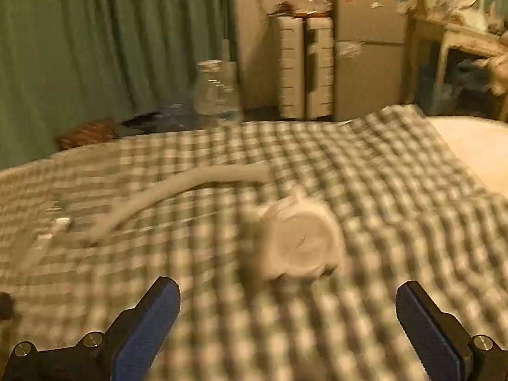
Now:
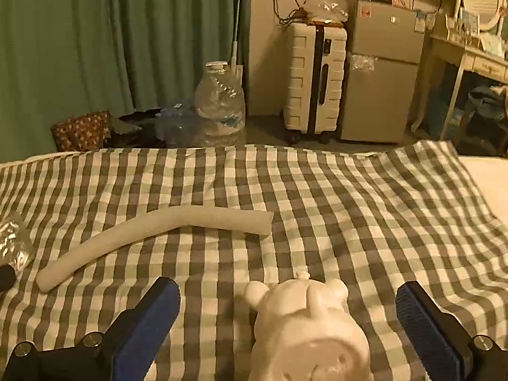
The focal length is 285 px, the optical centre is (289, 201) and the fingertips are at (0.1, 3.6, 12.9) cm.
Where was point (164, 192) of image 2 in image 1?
[183, 162]
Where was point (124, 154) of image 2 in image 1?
[147, 138]
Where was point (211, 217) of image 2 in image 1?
[224, 172]
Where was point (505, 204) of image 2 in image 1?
[470, 150]
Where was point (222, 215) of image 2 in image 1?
[233, 170]
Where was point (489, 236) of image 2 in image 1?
[449, 174]
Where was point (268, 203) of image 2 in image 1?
[268, 160]
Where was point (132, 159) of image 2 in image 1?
[154, 141]
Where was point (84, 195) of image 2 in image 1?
[117, 172]
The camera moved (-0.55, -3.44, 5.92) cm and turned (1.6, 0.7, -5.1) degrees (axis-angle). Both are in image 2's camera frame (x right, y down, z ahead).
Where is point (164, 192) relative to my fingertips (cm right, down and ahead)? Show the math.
In image 1: (183, 162)
Lens distortion: too large to triangulate
Depth by eye ~ 21.3 cm
Right of the camera ~ -10.1 cm
Down from the camera ~ -0.7 cm
From the fingertips = (right, down, depth) - fingertips = (-10.1, -0.7, 21.3) - (0.1, 3.6, 12.9) = (-10.2, -4.3, 8.4) cm
If I closed now, would that point be between the fingertips? no
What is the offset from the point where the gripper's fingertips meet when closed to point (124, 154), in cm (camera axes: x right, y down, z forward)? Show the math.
In image 1: (147, 138)
Lens distortion: too large to triangulate
Depth by eye ~ 23.0 cm
Right of the camera ~ -15.4 cm
Down from the camera ~ -4.4 cm
From the fingertips = (right, down, depth) - fingertips = (-15.4, -4.4, 23.0) - (0.1, 3.6, 12.9) = (-15.5, -8.0, 10.1) cm
If I closed now, would that point be between the fingertips? no
